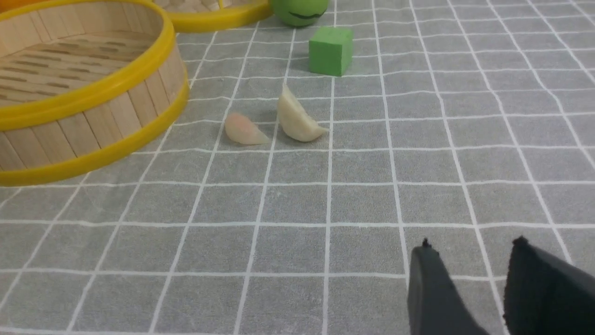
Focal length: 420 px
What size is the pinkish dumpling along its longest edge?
35 millimeters.

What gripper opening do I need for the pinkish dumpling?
22 millimeters.

